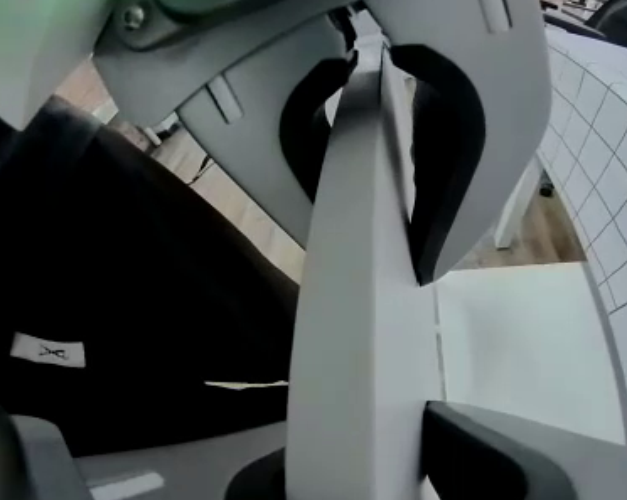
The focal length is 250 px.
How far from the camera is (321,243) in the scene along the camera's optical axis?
0.225 feet

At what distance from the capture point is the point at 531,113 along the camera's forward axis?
0.146 feet

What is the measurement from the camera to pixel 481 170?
0.195 feet

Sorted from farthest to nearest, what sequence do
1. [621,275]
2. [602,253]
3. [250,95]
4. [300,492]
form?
[602,253], [621,275], [250,95], [300,492]

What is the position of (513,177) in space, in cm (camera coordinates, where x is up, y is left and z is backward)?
(2.3, -5.7, -5.9)

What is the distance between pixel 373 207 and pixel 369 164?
0.062 ft

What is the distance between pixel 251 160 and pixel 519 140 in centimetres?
7.4

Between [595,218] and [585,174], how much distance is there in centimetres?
7.2

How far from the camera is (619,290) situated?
16.8 centimetres

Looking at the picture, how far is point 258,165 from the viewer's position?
7.5cm

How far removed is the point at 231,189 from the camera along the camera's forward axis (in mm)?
1520

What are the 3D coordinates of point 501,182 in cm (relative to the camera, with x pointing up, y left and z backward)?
(2.2, -5.4, -6.0)

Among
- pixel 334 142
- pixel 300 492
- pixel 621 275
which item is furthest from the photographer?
pixel 621 275

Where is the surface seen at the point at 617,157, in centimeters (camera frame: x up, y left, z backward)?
(13.2, -35.4, -16.0)

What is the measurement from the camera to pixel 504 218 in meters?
0.69

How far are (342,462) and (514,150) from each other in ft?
0.28

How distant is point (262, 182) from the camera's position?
0.08 m

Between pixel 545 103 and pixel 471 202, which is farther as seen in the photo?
pixel 471 202

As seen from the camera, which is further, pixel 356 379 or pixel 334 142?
pixel 334 142

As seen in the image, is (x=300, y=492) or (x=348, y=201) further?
(x=348, y=201)

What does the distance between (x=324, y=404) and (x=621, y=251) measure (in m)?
0.39

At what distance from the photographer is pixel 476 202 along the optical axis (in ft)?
0.22

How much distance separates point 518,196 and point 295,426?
839 mm
